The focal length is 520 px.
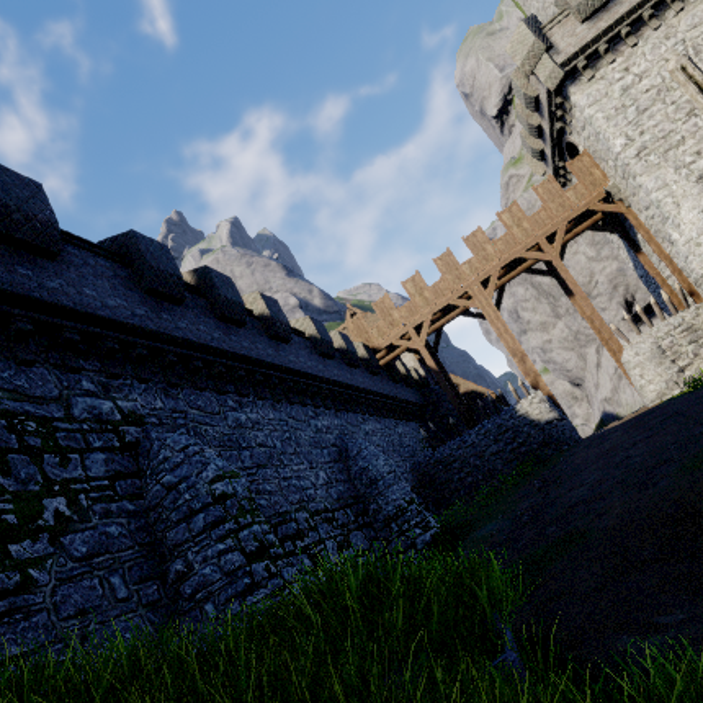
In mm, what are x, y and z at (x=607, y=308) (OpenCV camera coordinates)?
(25584, -3970, 52732)

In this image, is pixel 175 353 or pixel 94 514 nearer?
pixel 94 514

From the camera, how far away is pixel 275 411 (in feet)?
56.8

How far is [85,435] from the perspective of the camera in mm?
9894

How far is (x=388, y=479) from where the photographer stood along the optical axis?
19247 millimetres

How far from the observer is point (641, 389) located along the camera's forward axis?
23691mm

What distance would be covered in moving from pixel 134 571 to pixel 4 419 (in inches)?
132

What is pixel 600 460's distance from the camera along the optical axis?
50.7 ft

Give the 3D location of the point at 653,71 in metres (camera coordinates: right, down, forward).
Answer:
(12.81, -11.67, 23.53)

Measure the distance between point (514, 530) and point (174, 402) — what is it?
921 centimetres

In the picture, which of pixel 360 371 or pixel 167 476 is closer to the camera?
pixel 167 476

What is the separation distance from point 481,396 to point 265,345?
2218 cm

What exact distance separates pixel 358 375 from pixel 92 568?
1902 cm

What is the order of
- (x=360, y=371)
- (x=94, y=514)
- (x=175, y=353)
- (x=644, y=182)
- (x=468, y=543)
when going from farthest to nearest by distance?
(x=360, y=371), (x=644, y=182), (x=468, y=543), (x=175, y=353), (x=94, y=514)

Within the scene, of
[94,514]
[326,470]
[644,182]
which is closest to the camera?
[94,514]

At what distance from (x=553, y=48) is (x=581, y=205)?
6929 mm

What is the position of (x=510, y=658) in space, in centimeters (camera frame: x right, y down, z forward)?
(154, 297, 472)

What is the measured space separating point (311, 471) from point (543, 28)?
2259 centimetres

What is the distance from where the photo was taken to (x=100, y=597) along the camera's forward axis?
8016 millimetres

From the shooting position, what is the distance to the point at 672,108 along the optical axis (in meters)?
22.9

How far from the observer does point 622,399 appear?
52.6 metres

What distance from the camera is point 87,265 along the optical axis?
1250 cm

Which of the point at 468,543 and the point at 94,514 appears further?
the point at 468,543
